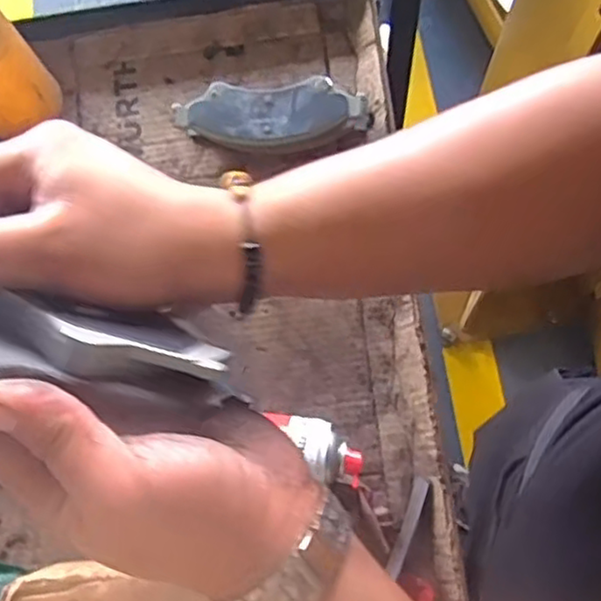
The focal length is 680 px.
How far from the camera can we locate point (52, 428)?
0.719ft

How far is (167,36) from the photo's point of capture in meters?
0.723

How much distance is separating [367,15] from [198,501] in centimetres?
58.7

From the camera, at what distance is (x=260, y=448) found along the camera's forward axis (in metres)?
0.266

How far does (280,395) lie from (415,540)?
0.573 feet

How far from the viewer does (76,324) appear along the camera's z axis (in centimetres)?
24.4

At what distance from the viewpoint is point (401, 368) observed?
61.9 centimetres

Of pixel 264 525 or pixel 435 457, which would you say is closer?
pixel 264 525

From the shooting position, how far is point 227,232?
0.269 metres

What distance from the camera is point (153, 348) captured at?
9.76 inches

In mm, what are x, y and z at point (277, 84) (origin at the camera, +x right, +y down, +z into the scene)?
(-23, -218, 696)

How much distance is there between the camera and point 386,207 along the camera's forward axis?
284 millimetres

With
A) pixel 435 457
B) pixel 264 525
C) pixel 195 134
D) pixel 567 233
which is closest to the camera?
pixel 264 525

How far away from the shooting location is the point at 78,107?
71.2 cm

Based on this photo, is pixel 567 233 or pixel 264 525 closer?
pixel 264 525

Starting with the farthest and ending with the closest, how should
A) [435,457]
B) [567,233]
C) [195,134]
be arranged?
[195,134] → [435,457] → [567,233]

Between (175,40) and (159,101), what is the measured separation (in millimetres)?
69

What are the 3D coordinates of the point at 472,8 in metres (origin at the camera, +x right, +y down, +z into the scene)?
(0.372, -0.626, 1.478)

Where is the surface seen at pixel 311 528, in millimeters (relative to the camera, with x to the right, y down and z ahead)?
(4, 87, 253)

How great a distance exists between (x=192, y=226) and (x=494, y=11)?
54.82 inches

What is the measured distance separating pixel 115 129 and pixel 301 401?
34.2 centimetres

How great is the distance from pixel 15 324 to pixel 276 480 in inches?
4.48
